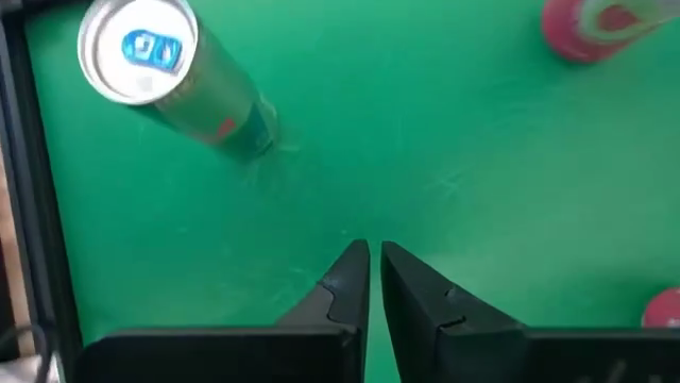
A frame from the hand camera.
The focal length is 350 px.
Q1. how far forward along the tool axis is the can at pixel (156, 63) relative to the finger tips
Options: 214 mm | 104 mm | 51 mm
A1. 51 mm

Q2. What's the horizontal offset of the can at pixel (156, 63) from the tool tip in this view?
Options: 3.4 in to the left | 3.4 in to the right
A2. 3.4 in to the left

